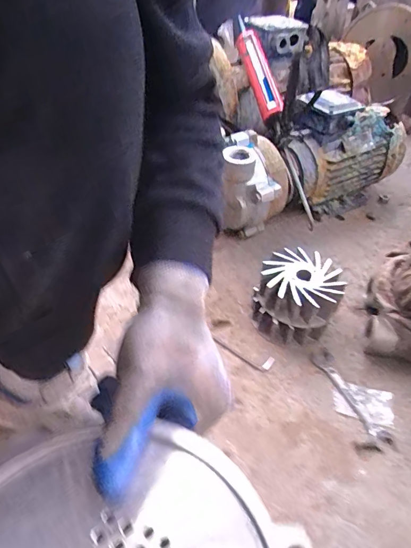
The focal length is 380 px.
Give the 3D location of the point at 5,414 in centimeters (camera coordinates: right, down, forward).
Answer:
(-26.2, 18.5, 50.4)

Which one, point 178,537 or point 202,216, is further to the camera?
point 202,216

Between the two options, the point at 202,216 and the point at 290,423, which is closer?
the point at 202,216

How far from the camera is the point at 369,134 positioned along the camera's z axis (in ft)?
2.731

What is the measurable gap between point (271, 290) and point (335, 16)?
1.237m

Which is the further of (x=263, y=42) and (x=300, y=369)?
(x=263, y=42)

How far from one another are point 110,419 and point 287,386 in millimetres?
420

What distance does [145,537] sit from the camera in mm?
207

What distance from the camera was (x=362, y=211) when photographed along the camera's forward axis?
0.946 meters

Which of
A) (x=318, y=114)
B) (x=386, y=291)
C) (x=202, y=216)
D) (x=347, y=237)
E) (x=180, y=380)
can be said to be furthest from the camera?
(x=347, y=237)

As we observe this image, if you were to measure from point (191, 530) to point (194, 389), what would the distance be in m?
0.080

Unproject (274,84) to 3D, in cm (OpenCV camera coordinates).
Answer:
(14.7, -40.1, 81.4)

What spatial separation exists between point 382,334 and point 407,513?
0.250 meters

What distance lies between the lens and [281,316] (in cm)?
62.7

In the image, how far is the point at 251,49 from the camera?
0.870 meters

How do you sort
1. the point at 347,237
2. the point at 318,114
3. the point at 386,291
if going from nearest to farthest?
the point at 386,291, the point at 318,114, the point at 347,237

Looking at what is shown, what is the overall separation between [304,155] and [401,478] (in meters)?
0.598

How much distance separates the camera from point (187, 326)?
0.283 meters

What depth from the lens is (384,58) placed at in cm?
118.0

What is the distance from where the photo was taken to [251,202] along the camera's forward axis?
0.740 m

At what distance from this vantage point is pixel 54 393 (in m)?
0.454

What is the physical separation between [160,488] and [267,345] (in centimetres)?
45.2

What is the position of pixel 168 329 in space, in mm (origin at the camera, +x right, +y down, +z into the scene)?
(-27, 40, 274)
